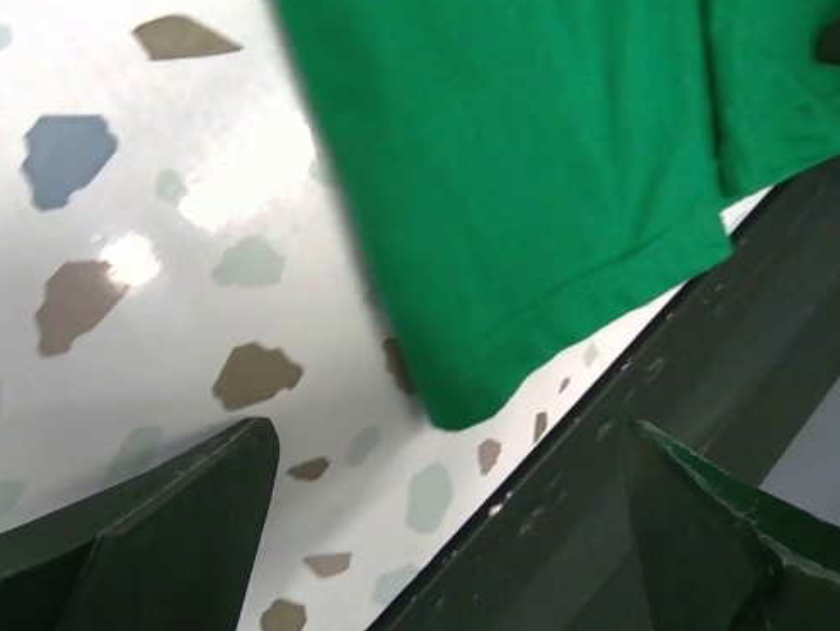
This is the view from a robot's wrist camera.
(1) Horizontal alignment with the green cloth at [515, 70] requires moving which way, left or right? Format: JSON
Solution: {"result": "right"}
